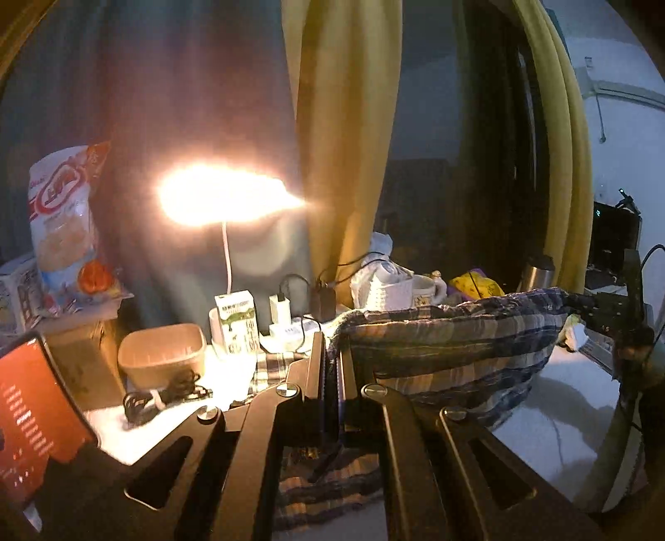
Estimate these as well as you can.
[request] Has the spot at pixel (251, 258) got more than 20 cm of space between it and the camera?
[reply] Yes.
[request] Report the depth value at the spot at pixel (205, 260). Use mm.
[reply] 403 mm.
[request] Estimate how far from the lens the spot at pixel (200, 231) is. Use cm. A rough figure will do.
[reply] 37 cm.
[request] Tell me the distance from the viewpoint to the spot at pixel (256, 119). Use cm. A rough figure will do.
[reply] 32 cm.
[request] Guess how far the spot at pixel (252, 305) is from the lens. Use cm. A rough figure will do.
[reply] 41 cm.
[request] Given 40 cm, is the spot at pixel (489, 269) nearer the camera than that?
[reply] No.
